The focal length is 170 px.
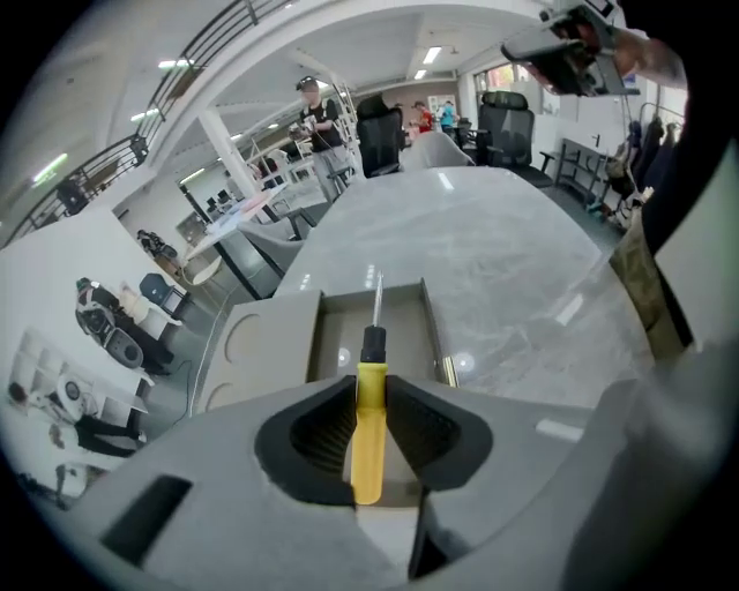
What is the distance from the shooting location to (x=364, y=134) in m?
1.225

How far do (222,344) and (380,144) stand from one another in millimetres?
1652

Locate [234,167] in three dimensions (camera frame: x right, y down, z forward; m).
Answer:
(-2.292, -2.084, 2.127)

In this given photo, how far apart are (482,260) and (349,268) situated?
0.233m

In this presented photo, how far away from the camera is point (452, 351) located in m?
0.188

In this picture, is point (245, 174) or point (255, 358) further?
point (245, 174)

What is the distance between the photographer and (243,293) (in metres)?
1.714

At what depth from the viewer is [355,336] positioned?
22.8cm

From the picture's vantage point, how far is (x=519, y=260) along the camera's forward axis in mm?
235

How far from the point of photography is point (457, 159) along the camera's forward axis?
0.995m

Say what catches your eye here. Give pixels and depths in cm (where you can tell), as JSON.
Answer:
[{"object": "screwdriver", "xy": [367, 428]}, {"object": "box", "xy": [404, 329], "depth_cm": 21.7}]

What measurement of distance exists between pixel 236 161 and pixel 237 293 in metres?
2.352

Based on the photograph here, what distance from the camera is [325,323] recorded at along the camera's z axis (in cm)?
24.9

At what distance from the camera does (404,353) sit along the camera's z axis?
0.199 meters

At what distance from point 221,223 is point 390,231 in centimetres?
138.8

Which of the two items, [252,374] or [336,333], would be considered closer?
[252,374]

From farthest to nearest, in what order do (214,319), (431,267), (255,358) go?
(214,319)
(431,267)
(255,358)

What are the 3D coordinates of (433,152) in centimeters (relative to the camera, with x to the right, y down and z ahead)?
(47.3, -103.9, 106.5)
